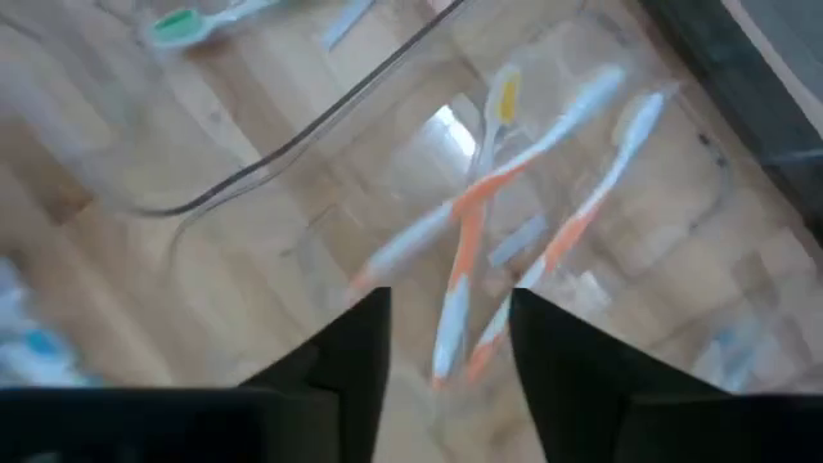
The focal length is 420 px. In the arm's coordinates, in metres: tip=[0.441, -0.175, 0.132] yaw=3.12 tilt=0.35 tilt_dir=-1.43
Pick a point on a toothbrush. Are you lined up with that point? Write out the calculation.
Toothbrush: at (416, 237)
Spot straight below the gripper: (443, 261)
Offset right in the image ≈ -0.016 m
Offset up in the image ≈ 0.015 m
Image right, in the arm's axes = (cos(yaw), sin(yaw)) = (cos(3.12), sin(3.12)) = (-1.000, 0.022)
Image up, in the arm's axes = (-sin(yaw), cos(yaw)) = (-0.022, -1.000)
Move = offset right · image right + offset up · image up = -0.016 · (-1.000, 0.022) + 0.015 · (-0.022, -1.000) = (0.016, -0.015) m
New position = tip + move = (0.441, -0.175) + (0.016, -0.015) = (0.457, -0.190) m
Length of the move = √(0.016² + (-0.015)²) = 0.022 m
Lined up (within 0.02 m)? 0.022 ≥ 0.02, so no
